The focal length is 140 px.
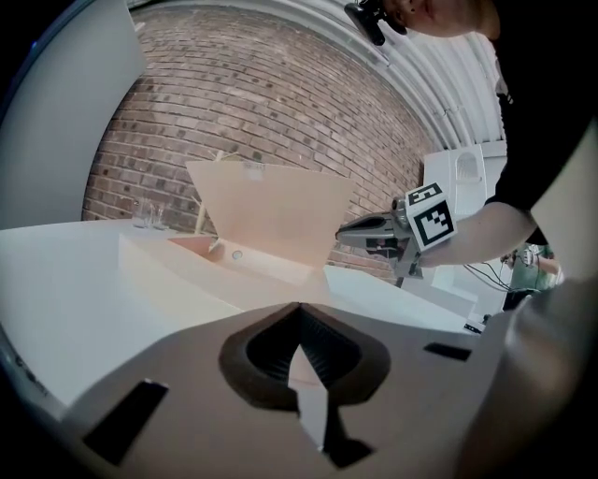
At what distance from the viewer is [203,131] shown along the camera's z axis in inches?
17.98

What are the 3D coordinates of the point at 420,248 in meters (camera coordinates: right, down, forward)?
(0.173, 0.017, 0.163)

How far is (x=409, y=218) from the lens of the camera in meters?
0.157

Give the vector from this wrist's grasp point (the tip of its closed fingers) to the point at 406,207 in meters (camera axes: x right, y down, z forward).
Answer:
(0.147, -0.095, 0.062)

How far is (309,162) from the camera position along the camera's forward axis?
25.79 inches

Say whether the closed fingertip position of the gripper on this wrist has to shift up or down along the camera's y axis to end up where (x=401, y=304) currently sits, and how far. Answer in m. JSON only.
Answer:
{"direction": "down", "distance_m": 0.172}

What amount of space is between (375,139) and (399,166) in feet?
1.057

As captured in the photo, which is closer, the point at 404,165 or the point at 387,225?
the point at 387,225

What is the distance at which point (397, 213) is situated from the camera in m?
0.198

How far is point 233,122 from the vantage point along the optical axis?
496mm

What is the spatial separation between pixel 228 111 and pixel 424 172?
1.582 meters

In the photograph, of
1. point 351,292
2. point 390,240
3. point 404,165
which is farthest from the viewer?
point 404,165

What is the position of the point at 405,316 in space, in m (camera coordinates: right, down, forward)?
(0.290, 0.218, 0.297)

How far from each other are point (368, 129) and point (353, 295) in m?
1.025

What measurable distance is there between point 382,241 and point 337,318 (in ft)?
0.562

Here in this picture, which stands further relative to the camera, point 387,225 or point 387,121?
point 387,121

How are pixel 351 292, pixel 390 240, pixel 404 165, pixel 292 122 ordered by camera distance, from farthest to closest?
pixel 404 165
pixel 292 122
pixel 351 292
pixel 390 240

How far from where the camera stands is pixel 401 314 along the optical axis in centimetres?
30.7

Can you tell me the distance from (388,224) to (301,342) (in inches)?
8.52

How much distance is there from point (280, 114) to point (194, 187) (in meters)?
0.529

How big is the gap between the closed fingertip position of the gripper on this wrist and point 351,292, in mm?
381

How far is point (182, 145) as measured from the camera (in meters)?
0.435

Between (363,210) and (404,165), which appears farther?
(404,165)

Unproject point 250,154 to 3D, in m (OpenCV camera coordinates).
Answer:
(-0.210, -0.358, 0.552)

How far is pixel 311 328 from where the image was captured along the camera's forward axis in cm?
8.7

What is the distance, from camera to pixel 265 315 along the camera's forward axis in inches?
3.32

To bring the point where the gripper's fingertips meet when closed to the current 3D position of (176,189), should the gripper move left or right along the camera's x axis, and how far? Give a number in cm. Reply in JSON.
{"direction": "left", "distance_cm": 51.5}
